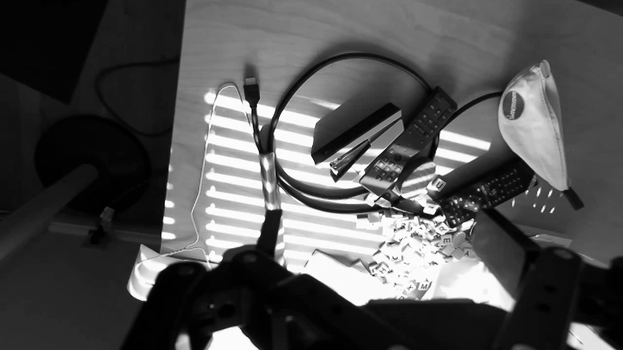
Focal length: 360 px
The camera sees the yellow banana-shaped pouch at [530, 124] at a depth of 51 centimetres.
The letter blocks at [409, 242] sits 62 centimetres from the camera.
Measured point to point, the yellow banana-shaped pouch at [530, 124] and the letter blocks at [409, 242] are 26 centimetres apart.
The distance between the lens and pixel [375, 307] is 9 centimetres.
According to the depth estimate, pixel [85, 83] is 114 centimetres from the camera.
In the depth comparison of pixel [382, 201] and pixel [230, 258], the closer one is pixel [230, 258].
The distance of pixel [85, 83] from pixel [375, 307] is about 132 centimetres.
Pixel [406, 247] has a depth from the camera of 62 centimetres.
